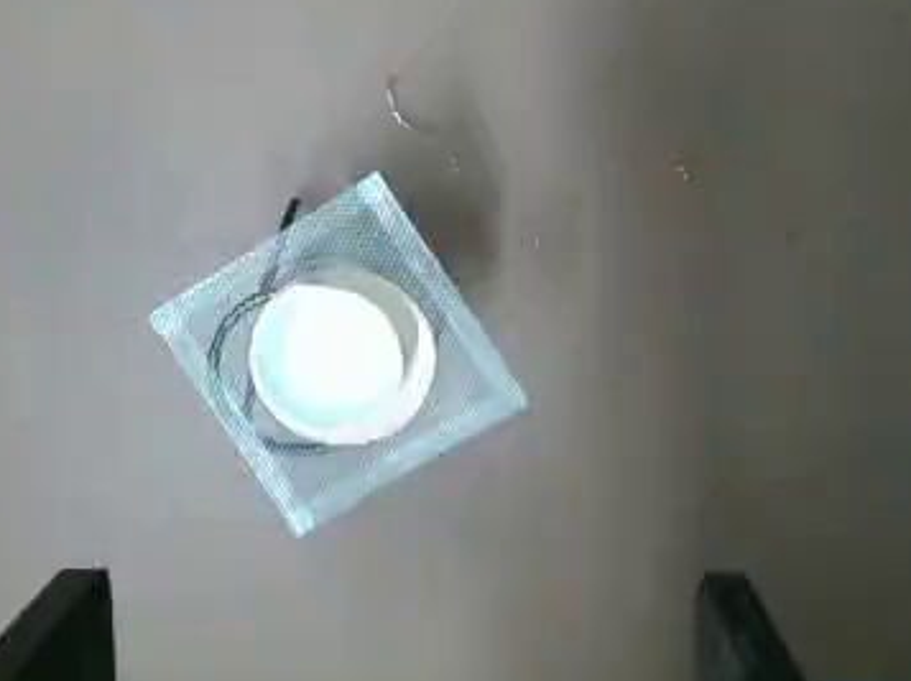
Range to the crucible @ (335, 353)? roughly 43.0 cm
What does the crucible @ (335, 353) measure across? roughly 8.0 cm
